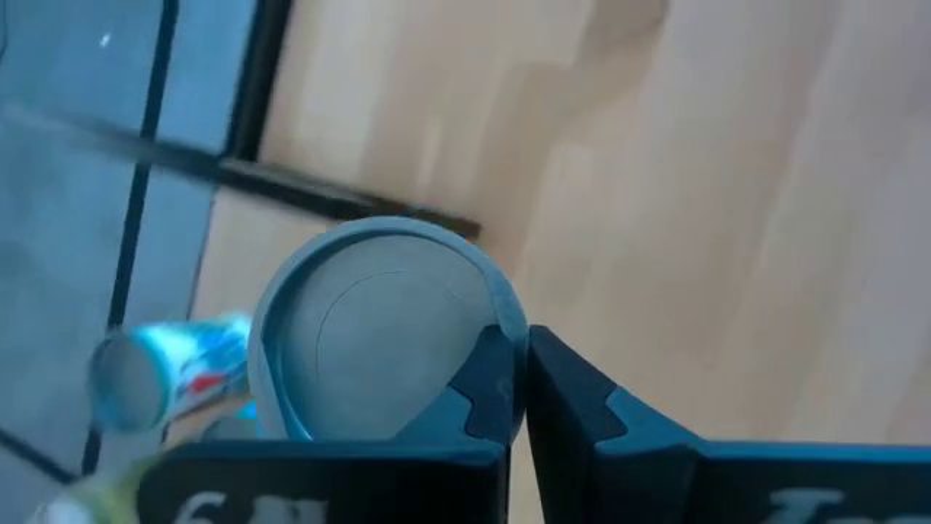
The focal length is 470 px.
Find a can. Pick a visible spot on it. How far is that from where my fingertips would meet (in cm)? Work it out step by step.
Where the fingertips would meet: at (513, 349), depth ≈ 11.0 cm
Can: at (169, 364), depth ≈ 27.3 cm
Forward = object depth − fingertip depth = 27.3 − 11.0 = 16.3 cm
Right of the fingertips ≈ -18.6 cm
Down from the fingertips ≈ 3.8 cm
Total distance = √(forward² + right² + down²) = √(16.3² + (-18.6)² + 3.8²) = 25.0 cm
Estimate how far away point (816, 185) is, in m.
0.28
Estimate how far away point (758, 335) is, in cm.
28.6
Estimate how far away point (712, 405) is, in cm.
29.4
